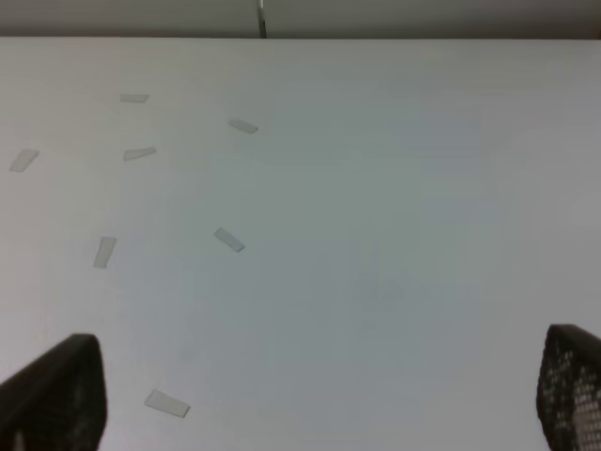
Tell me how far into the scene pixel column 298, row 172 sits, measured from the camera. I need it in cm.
around 50.7 centimetres
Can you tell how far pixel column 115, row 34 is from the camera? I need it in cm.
around 70.0 centimetres
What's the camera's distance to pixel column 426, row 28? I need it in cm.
around 66.8 centimetres
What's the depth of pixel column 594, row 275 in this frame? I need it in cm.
around 41.0 centimetres
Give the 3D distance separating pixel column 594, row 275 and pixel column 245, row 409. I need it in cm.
around 26.4 centimetres
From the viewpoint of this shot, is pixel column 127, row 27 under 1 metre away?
yes
